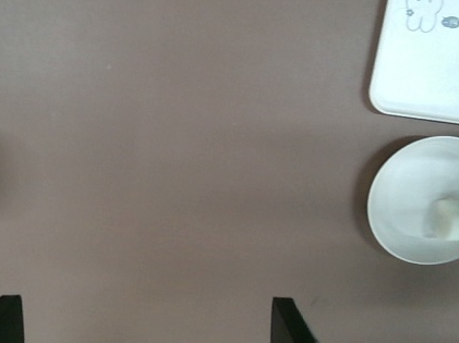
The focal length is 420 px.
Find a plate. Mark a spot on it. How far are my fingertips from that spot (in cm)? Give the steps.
Where the fingertips would meet: pixel (146, 322), depth ≈ 16.4 cm
Plate: pixel (431, 201), depth ≈ 65.0 cm
Ahead = object depth - fingertip depth = 65.0 - 16.4 = 48.6 cm
Right of the fingertips ≈ 41.0 cm
Down from the fingertips ≈ -0.1 cm
Distance = √(ahead² + right² + down²) = √(48.6² + 41.0² + (-0.1)²) = 63.6 cm
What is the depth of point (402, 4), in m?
0.59
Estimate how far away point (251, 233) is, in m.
0.65
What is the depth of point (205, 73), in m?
0.60
